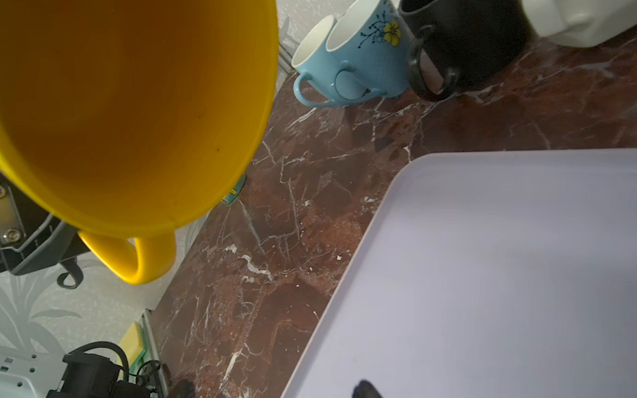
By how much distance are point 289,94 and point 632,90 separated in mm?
607

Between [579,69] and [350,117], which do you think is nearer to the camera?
[579,69]

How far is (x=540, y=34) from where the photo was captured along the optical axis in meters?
0.24

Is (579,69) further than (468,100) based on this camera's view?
No

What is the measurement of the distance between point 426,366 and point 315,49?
378mm

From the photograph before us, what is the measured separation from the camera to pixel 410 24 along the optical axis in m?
0.33

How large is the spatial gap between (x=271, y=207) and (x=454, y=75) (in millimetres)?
310

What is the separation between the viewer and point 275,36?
0.10 metres

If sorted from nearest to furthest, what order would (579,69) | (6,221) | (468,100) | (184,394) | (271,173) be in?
1. (184,394)
2. (6,221)
3. (579,69)
4. (468,100)
5. (271,173)

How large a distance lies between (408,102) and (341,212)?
154mm

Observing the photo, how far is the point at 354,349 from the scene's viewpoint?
0.910ft

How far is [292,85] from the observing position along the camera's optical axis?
2.527 feet

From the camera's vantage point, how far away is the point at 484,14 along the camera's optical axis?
1.007 feet

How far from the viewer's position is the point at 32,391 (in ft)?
1.06

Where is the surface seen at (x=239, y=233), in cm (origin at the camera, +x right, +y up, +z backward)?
(-15.0, -6.2, -55.7)

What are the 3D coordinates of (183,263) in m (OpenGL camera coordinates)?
(-0.326, -0.145, -0.694)

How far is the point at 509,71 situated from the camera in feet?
1.10

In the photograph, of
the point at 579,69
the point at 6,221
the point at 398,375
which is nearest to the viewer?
the point at 6,221

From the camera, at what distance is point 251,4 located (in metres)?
0.09

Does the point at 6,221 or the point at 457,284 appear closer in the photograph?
the point at 6,221

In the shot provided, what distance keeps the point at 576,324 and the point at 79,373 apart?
52.8 cm

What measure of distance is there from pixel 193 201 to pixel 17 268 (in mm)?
127

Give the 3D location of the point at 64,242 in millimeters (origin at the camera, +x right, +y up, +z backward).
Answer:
(-122, -19, -130)
